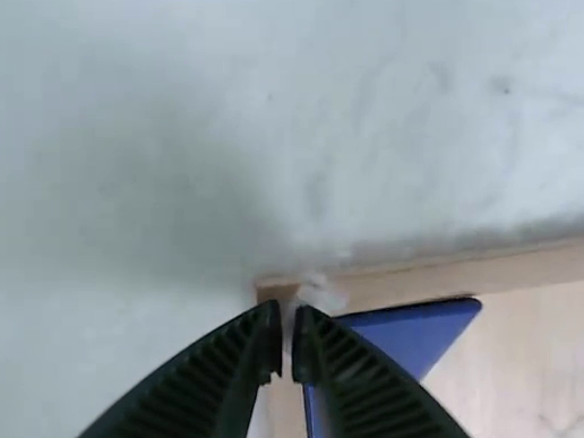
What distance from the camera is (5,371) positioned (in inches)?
4.78

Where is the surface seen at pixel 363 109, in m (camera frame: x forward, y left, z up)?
(0.124, -0.017, 0.027)

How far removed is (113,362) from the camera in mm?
125

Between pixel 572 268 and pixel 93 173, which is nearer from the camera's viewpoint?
pixel 93 173

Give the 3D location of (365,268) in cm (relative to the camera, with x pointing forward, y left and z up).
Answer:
(13.1, -1.9, -1.3)

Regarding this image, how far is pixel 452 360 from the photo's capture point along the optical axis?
139 millimetres

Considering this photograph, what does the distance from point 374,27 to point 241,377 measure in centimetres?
8.4

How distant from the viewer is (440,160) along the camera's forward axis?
0.424 feet

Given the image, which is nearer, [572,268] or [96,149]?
[96,149]

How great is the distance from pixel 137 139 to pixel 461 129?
78 mm

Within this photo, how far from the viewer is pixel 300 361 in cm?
11.4

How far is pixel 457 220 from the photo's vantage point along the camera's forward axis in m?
0.13

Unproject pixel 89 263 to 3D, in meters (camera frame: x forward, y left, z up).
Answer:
(0.120, 0.047, -0.010)

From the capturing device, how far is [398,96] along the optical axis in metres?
0.12

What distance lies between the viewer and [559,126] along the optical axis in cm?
13.2

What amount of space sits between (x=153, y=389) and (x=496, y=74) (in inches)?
4.22

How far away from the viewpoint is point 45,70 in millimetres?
112

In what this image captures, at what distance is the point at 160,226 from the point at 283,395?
0.05 meters

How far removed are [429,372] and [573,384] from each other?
0.05 metres

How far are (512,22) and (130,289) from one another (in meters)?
0.11
